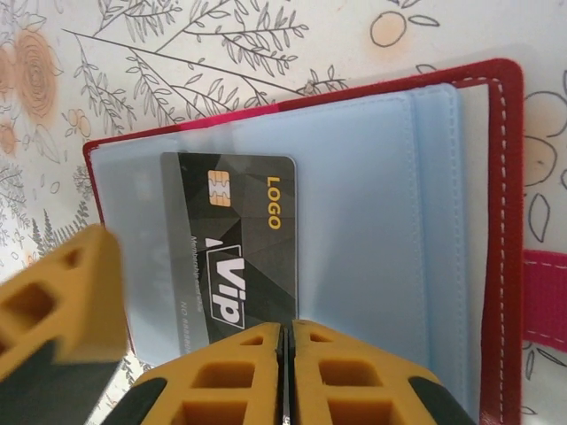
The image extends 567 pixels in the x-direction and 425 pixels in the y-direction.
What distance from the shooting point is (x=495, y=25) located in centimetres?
7.3

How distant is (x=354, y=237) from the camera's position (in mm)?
94

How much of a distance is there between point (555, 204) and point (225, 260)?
0.293 ft

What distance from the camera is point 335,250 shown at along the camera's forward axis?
0.097 m

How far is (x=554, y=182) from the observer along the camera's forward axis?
7.3 cm

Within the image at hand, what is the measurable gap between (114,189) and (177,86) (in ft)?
0.163

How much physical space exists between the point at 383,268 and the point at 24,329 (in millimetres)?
90

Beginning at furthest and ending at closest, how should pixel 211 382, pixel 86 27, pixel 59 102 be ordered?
pixel 59 102
pixel 86 27
pixel 211 382

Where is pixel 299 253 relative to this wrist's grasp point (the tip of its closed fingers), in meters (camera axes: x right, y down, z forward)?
(0.004, -0.022, 0.009)

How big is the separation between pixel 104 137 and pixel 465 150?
0.479ft

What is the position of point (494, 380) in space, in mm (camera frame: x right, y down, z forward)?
(51, 41, 83)

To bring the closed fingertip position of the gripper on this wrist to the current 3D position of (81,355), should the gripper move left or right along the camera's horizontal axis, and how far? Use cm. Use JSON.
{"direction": "left", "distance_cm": 5.1}

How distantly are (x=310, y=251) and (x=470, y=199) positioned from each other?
1.72 inches

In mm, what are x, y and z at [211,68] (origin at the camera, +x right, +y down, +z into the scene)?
(-24, -47, 115)

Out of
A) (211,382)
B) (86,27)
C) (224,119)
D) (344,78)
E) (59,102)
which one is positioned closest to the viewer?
(211,382)

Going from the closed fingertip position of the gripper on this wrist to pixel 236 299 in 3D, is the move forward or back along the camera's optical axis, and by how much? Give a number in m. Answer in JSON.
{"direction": "forward", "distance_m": 0.023}

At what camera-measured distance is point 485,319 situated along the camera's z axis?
81mm

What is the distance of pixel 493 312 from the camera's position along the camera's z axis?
80mm

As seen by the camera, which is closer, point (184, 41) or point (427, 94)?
point (427, 94)

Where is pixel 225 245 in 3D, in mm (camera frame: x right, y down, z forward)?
(-19, 11, 114)

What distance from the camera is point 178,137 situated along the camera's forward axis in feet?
0.397

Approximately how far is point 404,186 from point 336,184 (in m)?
0.018

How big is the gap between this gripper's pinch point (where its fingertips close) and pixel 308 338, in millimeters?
15

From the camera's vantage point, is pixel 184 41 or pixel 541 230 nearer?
pixel 541 230

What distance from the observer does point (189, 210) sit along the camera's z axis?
0.393ft

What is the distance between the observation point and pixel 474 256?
8.1cm

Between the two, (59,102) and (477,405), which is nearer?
(477,405)
